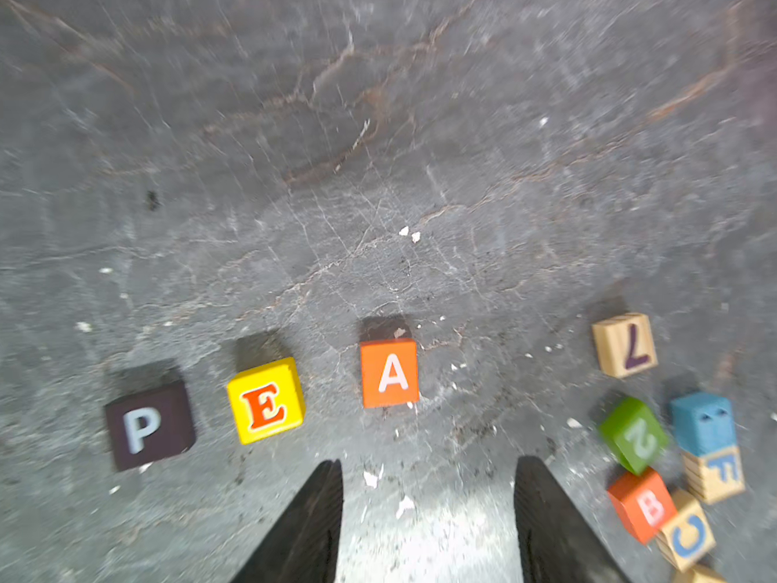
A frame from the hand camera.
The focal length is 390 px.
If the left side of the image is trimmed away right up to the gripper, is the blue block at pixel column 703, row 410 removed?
no
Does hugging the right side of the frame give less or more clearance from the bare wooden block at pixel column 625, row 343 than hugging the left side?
less
